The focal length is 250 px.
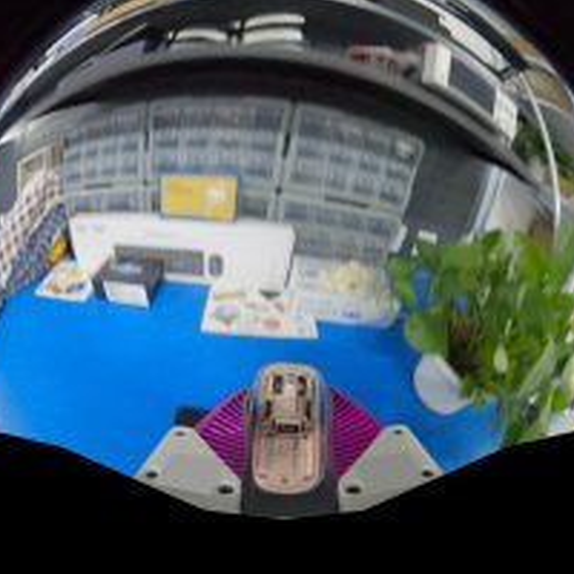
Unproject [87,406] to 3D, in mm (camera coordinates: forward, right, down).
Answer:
(246, -296, 175)

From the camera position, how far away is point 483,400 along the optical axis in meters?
0.23

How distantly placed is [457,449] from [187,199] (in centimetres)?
65.2

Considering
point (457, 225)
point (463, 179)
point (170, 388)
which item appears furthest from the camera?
point (457, 225)

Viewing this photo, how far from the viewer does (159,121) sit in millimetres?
369

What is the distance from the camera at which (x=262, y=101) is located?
1.204 feet

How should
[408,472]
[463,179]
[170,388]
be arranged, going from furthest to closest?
[463,179], [170,388], [408,472]

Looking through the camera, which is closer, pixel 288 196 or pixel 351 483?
pixel 351 483

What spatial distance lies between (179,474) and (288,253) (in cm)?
45.3

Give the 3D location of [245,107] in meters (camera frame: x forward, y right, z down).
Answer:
(0.373, -0.076, -0.333)

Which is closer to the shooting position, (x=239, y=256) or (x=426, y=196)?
(x=239, y=256)

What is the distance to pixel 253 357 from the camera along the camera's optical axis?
1.301 ft

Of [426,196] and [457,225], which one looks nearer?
[426,196]

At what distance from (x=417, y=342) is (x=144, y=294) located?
46.2cm

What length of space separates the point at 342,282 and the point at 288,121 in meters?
0.33

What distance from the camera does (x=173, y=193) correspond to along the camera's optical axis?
1.335 ft

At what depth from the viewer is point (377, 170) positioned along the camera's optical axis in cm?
46.1

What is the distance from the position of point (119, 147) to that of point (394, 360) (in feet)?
2.38

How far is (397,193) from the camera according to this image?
492 millimetres

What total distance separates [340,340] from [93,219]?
23.17 inches

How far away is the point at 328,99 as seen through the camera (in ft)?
1.59

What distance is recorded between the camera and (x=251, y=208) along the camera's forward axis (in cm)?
50.3

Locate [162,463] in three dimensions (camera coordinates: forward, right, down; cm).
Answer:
(6.7, -4.6, 6.5)
